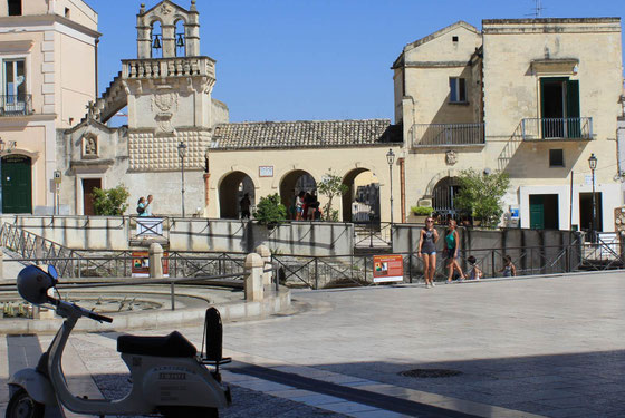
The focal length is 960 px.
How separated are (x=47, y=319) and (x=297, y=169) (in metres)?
26.4

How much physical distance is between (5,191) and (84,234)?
1097 cm

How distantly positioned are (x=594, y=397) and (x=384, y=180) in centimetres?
3136

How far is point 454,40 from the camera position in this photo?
4149 cm

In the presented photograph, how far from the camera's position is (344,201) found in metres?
42.9

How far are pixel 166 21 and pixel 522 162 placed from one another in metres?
16.1

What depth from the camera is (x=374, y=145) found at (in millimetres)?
39504

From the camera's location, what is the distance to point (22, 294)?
6.76 metres

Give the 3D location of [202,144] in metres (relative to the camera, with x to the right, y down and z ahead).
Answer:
(-4.62, -2.72, 40.26)

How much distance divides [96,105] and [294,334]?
30188 millimetres

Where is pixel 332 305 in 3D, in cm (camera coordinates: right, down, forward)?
(36, 177, 1758)

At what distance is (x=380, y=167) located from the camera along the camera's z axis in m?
39.6

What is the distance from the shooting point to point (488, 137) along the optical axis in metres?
39.0

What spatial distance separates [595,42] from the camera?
38.7m

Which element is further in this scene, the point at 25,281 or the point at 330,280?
the point at 330,280

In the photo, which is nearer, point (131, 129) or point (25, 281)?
point (25, 281)

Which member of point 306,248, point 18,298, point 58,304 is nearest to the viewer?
point 58,304

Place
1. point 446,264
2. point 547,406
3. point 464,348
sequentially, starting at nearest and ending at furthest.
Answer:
1. point 547,406
2. point 464,348
3. point 446,264

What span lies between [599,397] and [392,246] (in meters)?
21.4

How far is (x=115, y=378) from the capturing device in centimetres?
981

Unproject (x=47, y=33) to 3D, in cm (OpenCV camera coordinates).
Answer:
(-1107, -733, 4002)

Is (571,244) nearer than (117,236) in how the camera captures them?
Yes

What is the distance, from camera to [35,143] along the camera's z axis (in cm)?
4021
